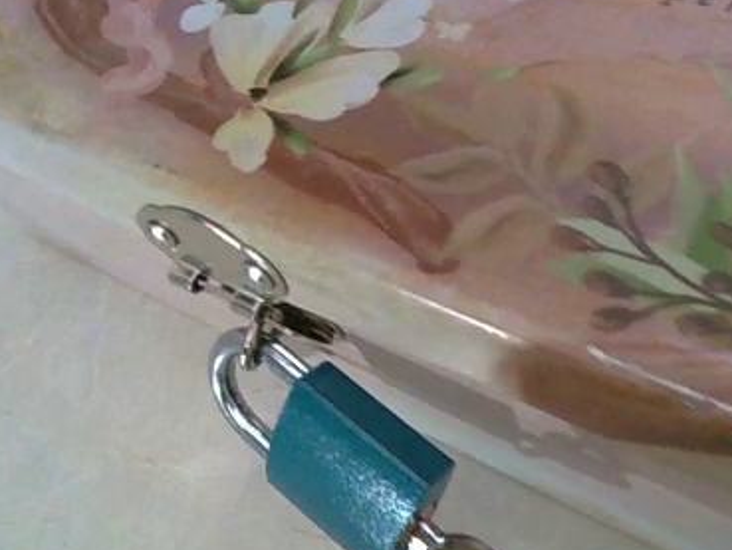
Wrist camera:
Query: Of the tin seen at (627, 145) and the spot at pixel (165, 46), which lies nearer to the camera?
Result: the tin seen at (627, 145)
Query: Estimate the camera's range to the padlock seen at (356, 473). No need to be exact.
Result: ~9 cm
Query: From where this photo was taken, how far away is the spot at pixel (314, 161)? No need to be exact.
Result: ~9 cm
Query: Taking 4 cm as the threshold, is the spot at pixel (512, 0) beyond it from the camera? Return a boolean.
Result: true
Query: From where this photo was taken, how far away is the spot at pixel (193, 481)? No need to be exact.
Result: ~17 cm
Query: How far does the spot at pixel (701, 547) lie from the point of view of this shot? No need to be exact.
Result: ~12 cm
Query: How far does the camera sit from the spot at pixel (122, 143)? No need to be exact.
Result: ~10 cm
